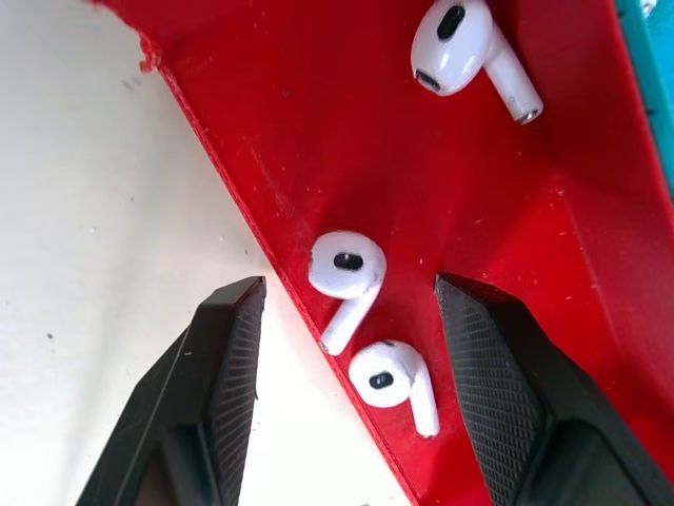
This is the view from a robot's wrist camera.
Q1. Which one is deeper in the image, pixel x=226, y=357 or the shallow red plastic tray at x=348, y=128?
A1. shallow red plastic tray at x=348, y=128

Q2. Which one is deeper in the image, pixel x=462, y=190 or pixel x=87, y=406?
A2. pixel x=87, y=406

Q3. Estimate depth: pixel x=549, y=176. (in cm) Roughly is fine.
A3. 10

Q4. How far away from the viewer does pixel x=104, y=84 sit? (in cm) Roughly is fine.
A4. 10

